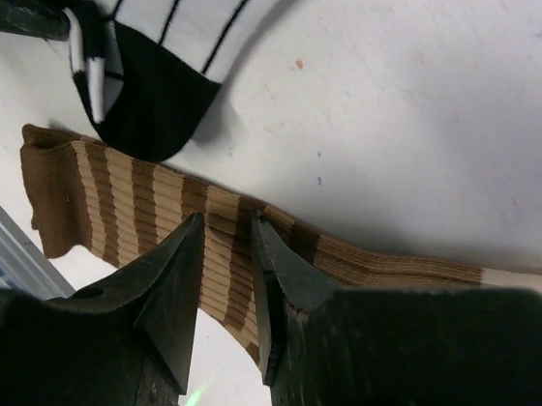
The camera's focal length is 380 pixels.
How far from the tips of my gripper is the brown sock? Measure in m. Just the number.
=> 0.071
